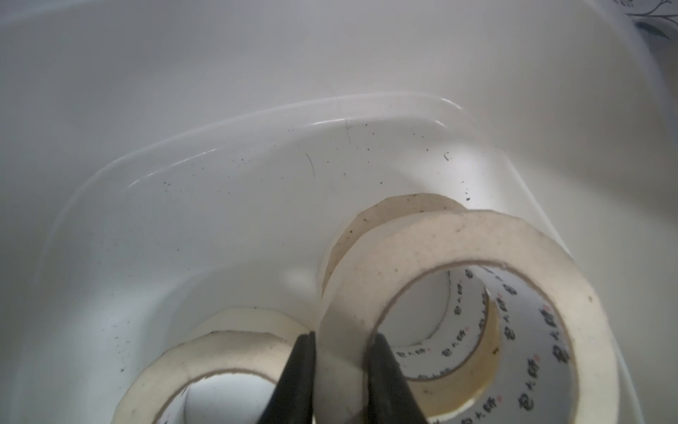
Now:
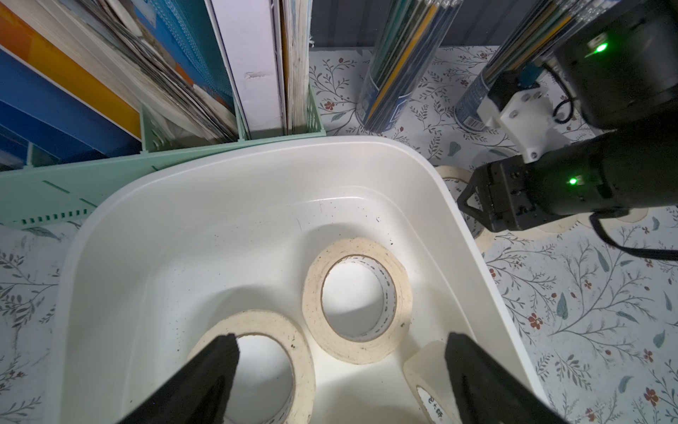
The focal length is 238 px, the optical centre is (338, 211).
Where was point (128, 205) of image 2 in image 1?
out of view
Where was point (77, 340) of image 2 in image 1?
out of view
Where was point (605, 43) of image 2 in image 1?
moved
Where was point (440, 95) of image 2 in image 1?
out of view
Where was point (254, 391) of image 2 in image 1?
out of view
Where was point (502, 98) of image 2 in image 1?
moved
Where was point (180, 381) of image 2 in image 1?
on the gripper
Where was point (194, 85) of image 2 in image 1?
out of view
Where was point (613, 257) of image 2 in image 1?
out of view
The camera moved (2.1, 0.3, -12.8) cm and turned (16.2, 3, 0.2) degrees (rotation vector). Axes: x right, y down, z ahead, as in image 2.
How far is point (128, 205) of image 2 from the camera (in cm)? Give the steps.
Match in image 1: out of view, so can't triangulate
Depth ≈ 19.4 cm
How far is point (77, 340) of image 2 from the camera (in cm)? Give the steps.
Match in image 1: out of view, so can't triangulate
Depth ≈ 15.5 cm
